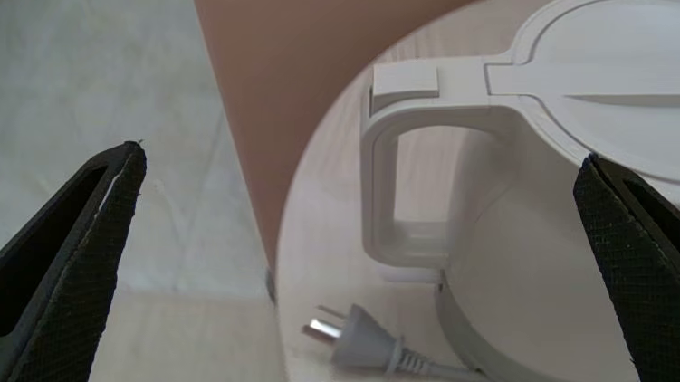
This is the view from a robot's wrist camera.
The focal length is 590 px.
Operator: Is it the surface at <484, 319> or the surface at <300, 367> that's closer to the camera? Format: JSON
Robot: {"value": "surface at <484, 319>"}
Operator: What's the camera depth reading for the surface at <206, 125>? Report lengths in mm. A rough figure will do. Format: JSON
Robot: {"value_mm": 1549}
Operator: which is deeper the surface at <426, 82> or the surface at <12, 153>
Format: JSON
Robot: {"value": "surface at <12, 153>"}
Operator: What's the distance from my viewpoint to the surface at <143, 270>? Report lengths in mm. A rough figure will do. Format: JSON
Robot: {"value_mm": 1293}
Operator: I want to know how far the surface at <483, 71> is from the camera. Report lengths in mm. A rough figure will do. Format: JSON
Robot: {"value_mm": 241}
